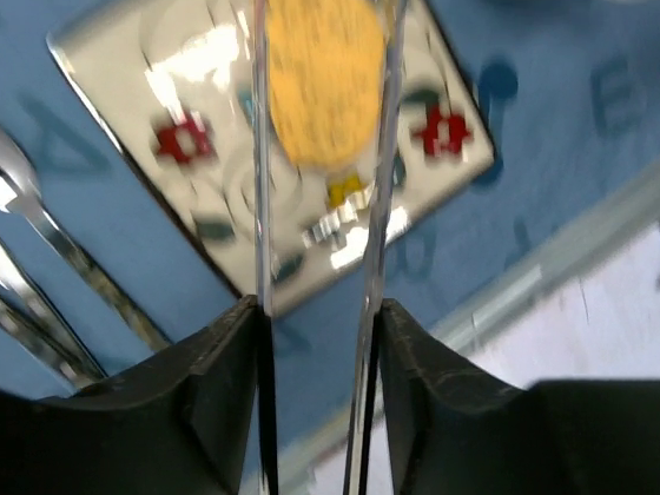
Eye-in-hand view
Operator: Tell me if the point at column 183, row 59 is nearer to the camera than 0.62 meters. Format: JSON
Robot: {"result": true}
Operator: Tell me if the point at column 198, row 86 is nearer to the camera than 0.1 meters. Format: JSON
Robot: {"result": false}
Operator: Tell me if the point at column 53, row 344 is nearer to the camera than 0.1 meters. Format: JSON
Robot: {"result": false}
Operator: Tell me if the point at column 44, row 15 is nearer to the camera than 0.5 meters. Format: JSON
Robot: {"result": true}
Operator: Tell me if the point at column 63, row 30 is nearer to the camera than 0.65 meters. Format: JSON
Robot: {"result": true}
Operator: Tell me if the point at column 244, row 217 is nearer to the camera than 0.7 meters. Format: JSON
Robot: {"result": true}
